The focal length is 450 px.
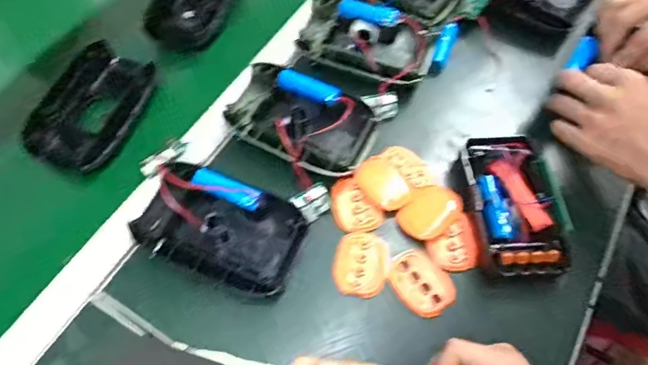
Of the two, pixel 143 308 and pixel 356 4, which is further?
pixel 356 4

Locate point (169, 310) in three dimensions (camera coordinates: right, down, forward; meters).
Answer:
(-0.147, 0.122, 0.424)

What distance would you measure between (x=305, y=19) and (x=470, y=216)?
324 millimetres

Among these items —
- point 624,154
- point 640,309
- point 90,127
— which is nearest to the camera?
point 624,154

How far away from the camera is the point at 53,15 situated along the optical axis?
34.70 inches

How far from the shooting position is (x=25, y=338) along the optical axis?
15.35 inches

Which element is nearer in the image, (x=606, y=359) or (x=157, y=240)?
(x=157, y=240)

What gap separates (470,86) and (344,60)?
0.521ft

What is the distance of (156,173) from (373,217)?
228 millimetres

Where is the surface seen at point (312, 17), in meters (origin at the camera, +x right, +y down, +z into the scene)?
(-0.015, -0.208, 0.577)

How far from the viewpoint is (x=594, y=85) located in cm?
43.7

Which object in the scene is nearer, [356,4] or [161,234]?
[161,234]

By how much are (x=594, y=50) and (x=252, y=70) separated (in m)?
0.390

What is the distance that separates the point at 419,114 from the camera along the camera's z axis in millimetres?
588

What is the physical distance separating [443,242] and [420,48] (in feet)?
0.786

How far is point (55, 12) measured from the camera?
2.887ft

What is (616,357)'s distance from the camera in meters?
0.684

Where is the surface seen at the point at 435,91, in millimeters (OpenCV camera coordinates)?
(138, -112, 571)

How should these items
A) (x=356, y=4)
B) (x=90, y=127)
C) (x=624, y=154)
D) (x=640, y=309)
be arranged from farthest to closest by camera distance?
(x=640, y=309) → (x=356, y=4) → (x=90, y=127) → (x=624, y=154)

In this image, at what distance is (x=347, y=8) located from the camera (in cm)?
56.9

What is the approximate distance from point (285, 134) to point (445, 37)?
0.855 feet

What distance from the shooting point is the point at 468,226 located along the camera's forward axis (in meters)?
0.453

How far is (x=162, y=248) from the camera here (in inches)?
16.55
